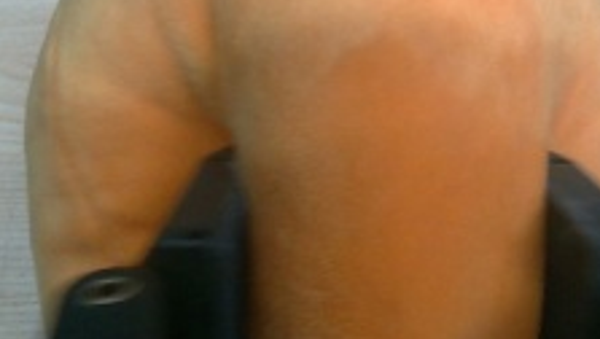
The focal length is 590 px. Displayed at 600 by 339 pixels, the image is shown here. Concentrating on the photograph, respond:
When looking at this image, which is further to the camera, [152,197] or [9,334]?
[9,334]

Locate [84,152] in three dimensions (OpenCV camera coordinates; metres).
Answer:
(-0.036, -0.003, 0.101)

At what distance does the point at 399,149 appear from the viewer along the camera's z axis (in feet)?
0.27

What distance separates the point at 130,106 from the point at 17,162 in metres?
0.10

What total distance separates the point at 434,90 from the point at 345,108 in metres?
0.01

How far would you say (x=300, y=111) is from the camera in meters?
0.09

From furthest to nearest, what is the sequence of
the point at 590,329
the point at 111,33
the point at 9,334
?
the point at 9,334 → the point at 111,33 → the point at 590,329

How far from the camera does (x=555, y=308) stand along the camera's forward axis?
8.2 cm

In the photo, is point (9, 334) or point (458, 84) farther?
point (9, 334)

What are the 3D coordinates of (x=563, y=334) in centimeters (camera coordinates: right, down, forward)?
(3.7, 2.3, 8.0)

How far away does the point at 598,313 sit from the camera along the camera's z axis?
7.4 centimetres

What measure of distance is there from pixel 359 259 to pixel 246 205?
1.9 centimetres

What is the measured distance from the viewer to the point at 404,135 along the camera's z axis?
0.275 ft

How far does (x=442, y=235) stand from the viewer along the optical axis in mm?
83

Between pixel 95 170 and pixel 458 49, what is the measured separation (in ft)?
0.21

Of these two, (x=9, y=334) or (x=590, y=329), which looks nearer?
(x=590, y=329)

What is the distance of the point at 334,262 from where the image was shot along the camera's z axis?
84 millimetres

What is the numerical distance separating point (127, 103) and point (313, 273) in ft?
0.14

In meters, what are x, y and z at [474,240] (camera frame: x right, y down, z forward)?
(0.026, 0.010, 0.084)

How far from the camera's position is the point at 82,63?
0.10m

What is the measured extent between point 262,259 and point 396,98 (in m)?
0.03

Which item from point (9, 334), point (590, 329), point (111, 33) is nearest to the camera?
point (590, 329)

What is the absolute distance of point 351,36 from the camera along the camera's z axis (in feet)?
0.28
